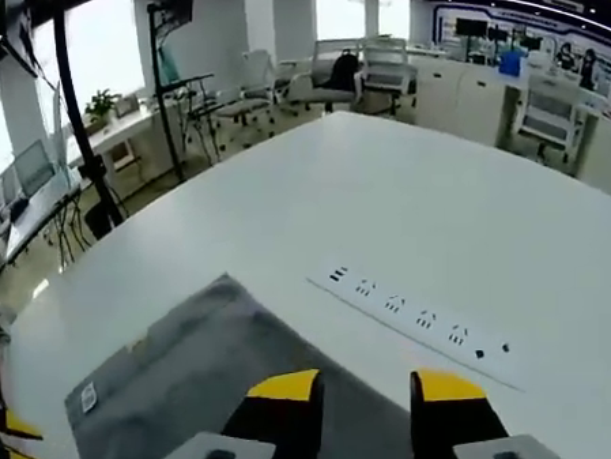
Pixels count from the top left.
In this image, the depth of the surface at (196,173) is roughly 253 centimeters.
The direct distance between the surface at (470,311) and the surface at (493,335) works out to 4 centimeters.
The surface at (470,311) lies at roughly 29 centimeters from the camera.
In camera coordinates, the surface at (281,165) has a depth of 66 centimeters.
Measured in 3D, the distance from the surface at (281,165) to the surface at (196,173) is 215 centimeters.
